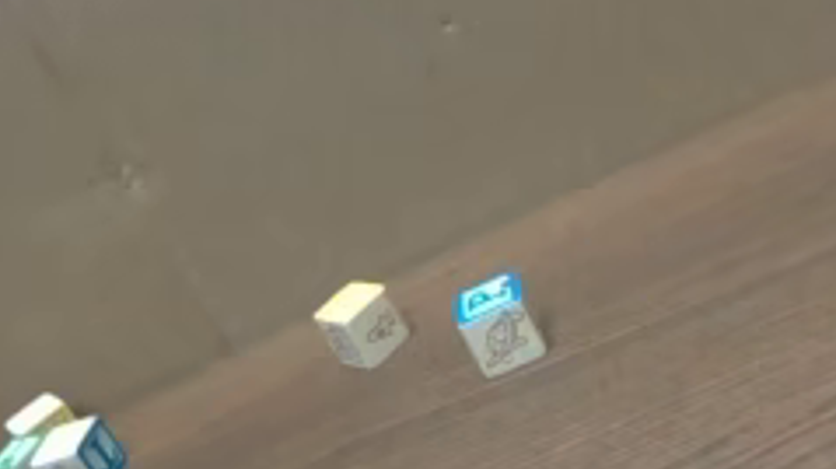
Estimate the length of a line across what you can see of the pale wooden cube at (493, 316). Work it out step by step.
Physical span ≈ 3.8 cm
Edges: (480, 284), (514, 364)
Span in the image = √((514 − 480)² + (364 − 284)²) = 87 px
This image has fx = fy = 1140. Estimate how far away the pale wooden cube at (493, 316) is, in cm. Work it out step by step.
Depth = focal length × physical span ÷ span in the image = 1140 × 3.8 ÷ 87 = 49.8 cm
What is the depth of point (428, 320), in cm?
58.0
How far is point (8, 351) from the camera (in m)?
0.667
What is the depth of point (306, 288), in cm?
65.5
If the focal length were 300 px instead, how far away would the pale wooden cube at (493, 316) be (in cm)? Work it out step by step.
Depth = focal length × physical span ÷ span in the image = 300 × 3.8 ÷ 87 = 13.1 cm
